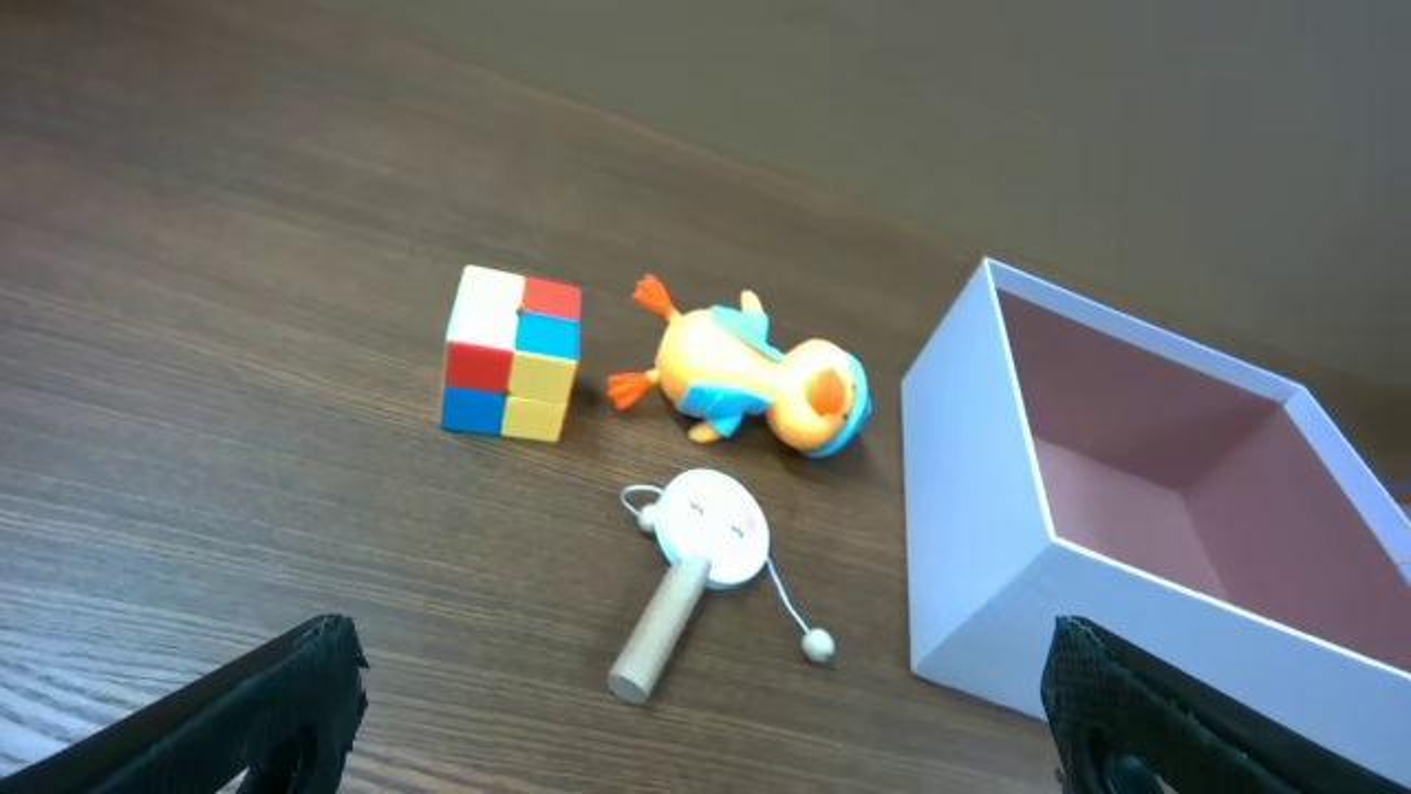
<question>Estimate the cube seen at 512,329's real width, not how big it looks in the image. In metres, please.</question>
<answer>0.048</answer>
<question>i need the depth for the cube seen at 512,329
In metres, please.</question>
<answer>0.277</answer>
